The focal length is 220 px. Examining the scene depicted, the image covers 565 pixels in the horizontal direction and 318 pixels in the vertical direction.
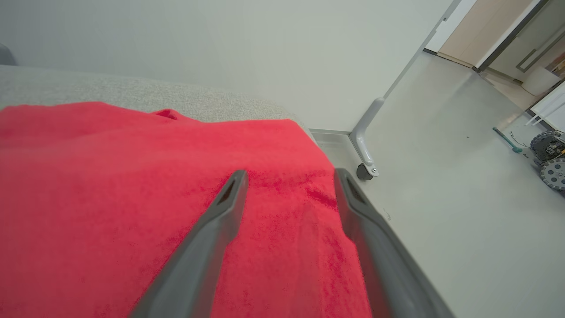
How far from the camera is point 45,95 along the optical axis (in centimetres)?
19.0

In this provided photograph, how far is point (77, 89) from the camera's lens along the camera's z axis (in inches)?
8.26

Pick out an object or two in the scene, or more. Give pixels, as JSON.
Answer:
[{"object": "castered frame leg", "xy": [363, 150]}]

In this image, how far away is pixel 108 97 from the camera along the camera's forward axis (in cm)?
21.5

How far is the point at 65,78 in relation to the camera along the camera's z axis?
216 mm

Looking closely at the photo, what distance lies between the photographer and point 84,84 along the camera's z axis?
0.218m

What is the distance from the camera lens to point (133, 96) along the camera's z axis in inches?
9.05

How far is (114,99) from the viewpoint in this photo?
0.215 metres
